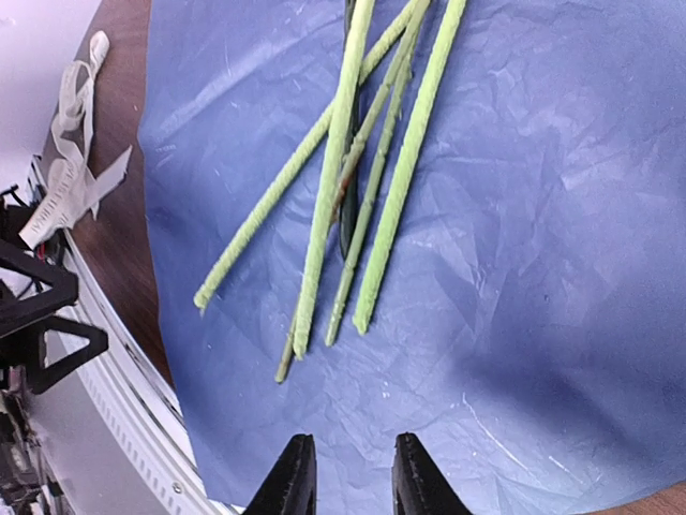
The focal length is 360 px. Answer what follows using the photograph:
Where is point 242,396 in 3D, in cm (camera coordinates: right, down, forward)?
(-6.2, 8.2, 19.6)

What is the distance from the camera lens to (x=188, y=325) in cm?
22.1

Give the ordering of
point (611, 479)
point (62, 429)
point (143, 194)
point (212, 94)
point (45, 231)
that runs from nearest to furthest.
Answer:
point (611, 479), point (212, 94), point (143, 194), point (45, 231), point (62, 429)

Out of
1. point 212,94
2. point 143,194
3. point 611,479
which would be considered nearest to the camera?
point 611,479

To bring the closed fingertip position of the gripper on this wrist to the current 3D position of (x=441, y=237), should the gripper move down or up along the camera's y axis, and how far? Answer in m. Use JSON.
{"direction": "up", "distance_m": 0.062}

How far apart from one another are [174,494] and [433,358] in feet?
0.828

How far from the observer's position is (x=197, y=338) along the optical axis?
8.49 inches

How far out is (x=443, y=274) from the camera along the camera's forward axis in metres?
0.145

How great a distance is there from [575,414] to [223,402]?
192 millimetres

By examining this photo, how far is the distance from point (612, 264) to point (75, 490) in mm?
704

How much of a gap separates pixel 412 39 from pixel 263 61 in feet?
0.315

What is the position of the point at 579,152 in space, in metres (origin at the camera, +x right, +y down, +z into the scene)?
(0.091, -0.040, 0.119)

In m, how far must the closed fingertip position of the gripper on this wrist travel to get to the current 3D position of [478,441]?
0.073

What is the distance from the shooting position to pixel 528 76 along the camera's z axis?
127 millimetres

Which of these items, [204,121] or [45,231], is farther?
[45,231]

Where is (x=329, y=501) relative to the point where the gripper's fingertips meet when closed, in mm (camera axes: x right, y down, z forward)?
(-12, 80, 76)

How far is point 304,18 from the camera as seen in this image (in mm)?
182

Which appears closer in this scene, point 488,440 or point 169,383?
point 488,440

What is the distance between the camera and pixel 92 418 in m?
0.306

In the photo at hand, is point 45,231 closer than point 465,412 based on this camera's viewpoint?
No

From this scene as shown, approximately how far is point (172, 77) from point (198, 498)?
32.9 cm

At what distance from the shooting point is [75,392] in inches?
12.98

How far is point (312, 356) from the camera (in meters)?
0.174

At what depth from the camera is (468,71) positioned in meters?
0.140

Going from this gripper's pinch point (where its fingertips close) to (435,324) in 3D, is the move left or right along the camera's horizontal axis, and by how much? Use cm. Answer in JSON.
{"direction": "right", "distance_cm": 3.5}

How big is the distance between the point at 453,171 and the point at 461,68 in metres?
0.048

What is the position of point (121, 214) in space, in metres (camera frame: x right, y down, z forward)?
(-0.197, -0.036, 0.272)
